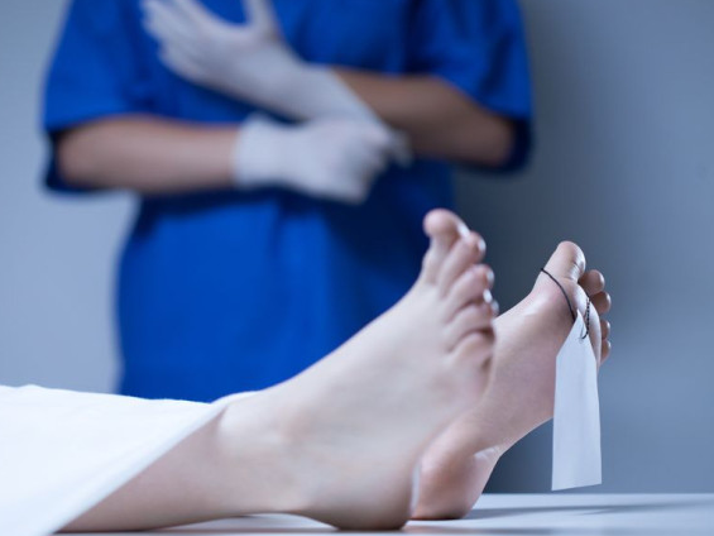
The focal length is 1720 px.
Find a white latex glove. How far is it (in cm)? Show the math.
Location: (248, 56)
Endpoints: (142, 0), (407, 149)
Span in pixels = sqrt((407 - 142)**2 + (149 - 0)**2) = 304 px
Physical span ~ 24.0 cm
Depth = focal length * physical span / span in pixels = 1720 * 24.0 / 304 = 135.8 cm
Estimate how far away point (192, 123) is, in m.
1.38
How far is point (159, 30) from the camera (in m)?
1.37
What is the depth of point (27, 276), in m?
1.49
